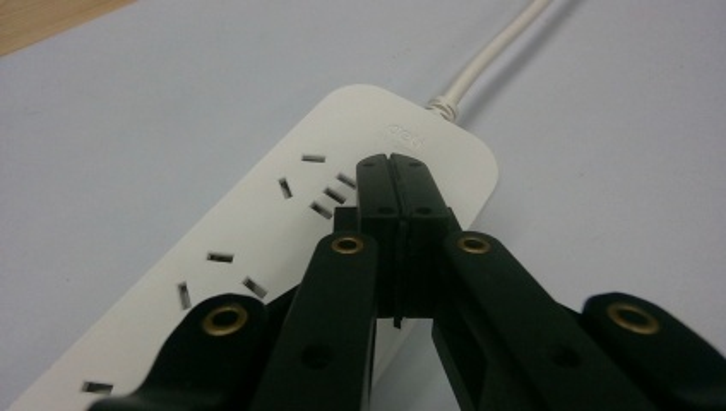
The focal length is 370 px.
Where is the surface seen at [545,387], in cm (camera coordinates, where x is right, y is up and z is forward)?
(2.3, -2.3, 4.7)

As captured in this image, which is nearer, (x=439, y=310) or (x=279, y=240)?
(x=439, y=310)

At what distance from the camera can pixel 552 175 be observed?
155 millimetres

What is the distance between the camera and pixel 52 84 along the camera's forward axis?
0.600ft

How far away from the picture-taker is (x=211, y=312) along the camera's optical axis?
0.063 meters

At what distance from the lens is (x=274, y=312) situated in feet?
0.223

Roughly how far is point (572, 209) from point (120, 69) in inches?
8.75

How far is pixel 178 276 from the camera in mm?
102

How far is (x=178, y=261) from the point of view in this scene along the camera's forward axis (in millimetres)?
105

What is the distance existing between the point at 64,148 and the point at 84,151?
1.0 centimetres

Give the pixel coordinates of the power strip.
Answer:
(257, 249)

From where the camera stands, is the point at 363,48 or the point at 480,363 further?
the point at 363,48

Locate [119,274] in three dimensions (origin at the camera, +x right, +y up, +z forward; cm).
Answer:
(-8.9, -2.6, 13.6)

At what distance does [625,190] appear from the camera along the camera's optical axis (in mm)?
150

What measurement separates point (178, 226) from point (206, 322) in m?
0.097

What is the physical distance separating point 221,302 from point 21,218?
0.140 m

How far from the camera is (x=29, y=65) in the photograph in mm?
189

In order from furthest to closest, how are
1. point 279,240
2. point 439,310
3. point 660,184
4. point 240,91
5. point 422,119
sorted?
point 240,91 → point 660,184 → point 422,119 → point 279,240 → point 439,310
